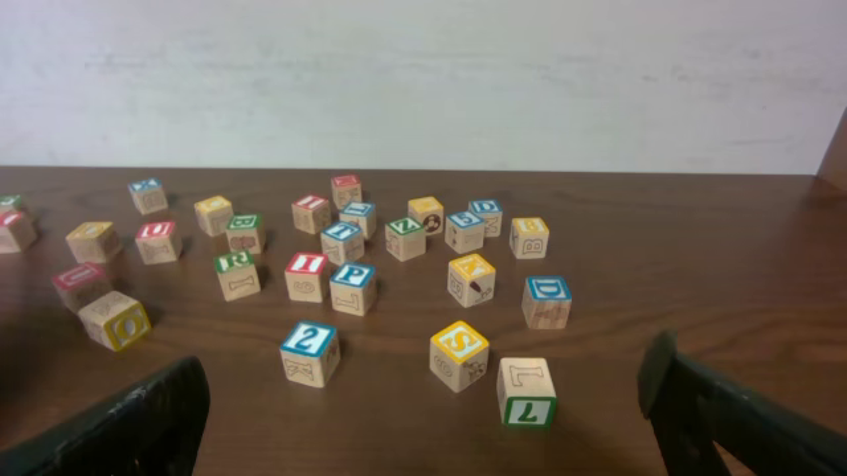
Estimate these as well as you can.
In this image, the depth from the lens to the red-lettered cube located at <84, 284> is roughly 341 millimeters.
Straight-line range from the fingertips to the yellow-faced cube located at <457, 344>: 192 millimeters.
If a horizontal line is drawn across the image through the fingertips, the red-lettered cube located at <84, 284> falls above it.
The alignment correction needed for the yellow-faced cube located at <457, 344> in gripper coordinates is 24 millimeters right and 110 millimeters down.
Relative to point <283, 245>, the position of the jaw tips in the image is lower.
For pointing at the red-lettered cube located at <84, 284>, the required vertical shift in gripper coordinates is down.
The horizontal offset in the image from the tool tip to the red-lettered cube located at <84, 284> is 271 millimeters left.
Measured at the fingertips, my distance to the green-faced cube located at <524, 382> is 184 millimeters.
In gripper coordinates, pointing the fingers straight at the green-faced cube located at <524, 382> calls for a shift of 63 millimeters right and 117 millimeters down.
